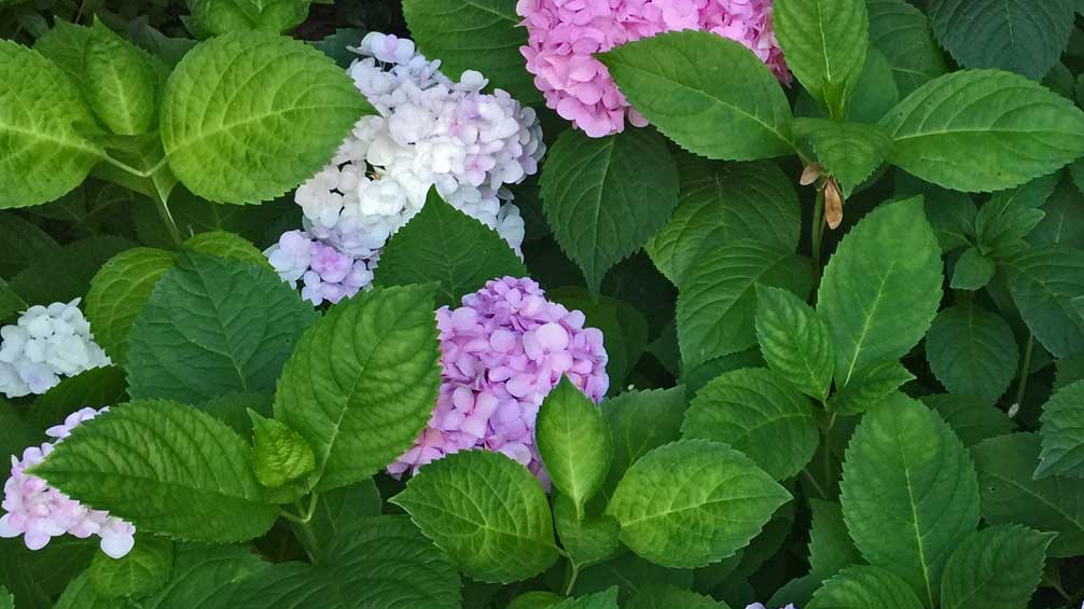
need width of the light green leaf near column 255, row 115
8.4 cm.
